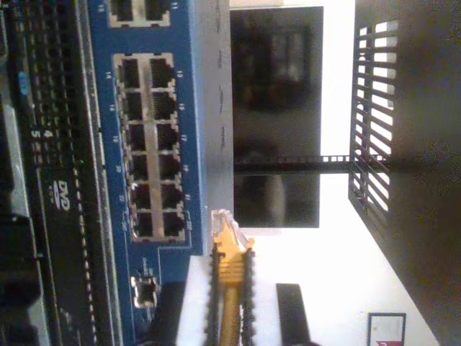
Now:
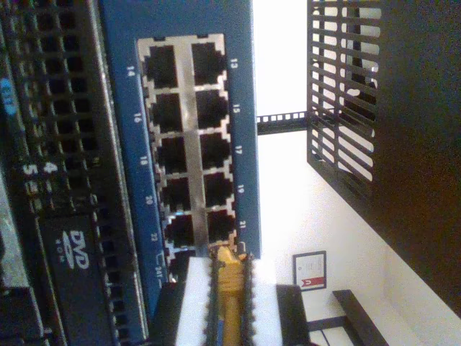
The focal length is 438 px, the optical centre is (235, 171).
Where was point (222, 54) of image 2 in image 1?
[171, 67]
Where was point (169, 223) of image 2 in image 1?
[132, 187]
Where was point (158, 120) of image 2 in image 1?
[127, 110]
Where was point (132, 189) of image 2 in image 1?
[106, 158]
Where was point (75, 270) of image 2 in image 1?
[60, 210]
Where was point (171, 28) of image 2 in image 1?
[136, 47]
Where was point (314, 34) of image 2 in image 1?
[359, 78]
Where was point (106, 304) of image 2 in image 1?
[80, 240]
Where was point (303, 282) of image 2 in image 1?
[378, 344]
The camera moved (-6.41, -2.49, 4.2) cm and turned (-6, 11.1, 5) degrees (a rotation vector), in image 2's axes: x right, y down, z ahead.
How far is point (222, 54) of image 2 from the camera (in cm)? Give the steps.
Same point in image 1: (171, 67)
Lens distortion: small
Corrected for the turn = (171, 67) rotated by (6, -11.1, -5) degrees = (65, 21)
Shift in x = 65 - 222 = -157 px
Pixels from centre = 65 - 235 = -170 px
Depth = (focal length * move right - pixels from centre * move ahead) / shift = (438 * (-6.41) - (-170) * 4.2) / (-157) = (-2807.58 - (-714)) / (-157) = -2093.58 / (-157) = 13.3 cm
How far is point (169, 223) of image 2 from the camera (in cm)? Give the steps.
Same point in image 1: (132, 187)
Lens distortion: small
Corrected for the turn = (132, 187) rotated by (6, -11.1, -5) degrees = (37, 154)
Shift in x = 37 - 169 = -132 px
Pixels from centre = 37 - 235 = -198 px
Depth = (focal length * move right - pixels from centre * move ahead) / shift = (438 * (-6.41) - (-198) * 4.2) / (-132) = (-2807.58 - (-831.6)) / (-132) = -1975.98 / (-132) = 15.0 cm
